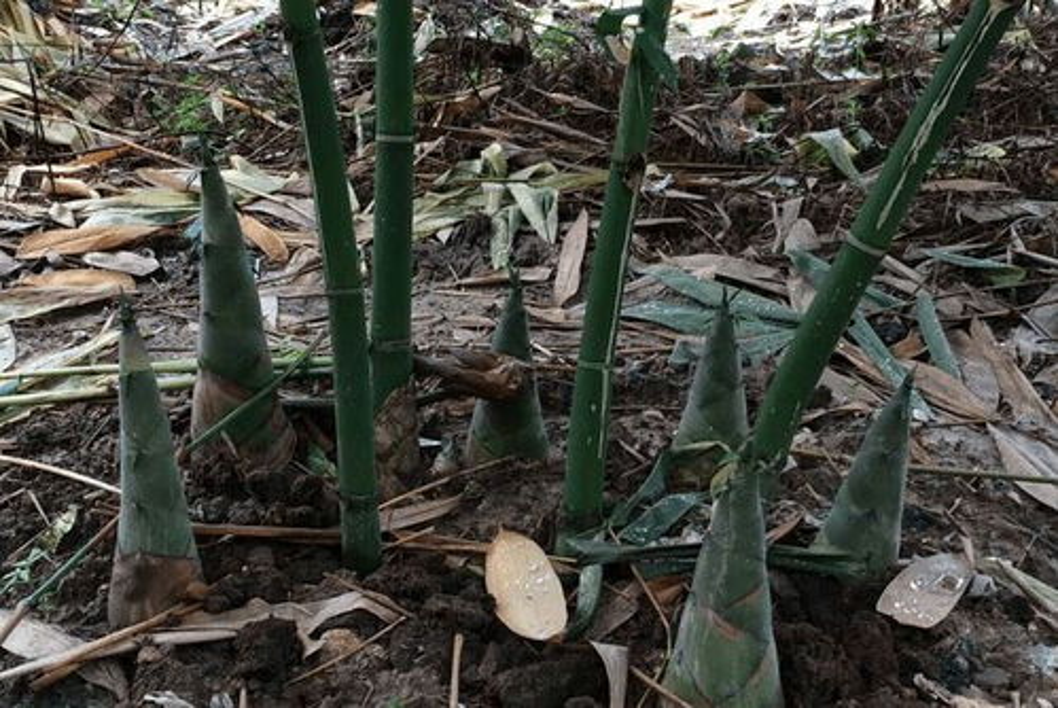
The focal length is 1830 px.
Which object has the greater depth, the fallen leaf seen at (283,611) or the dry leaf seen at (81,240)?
the dry leaf
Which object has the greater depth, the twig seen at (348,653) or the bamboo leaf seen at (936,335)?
the bamboo leaf
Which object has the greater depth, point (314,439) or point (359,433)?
point (314,439)
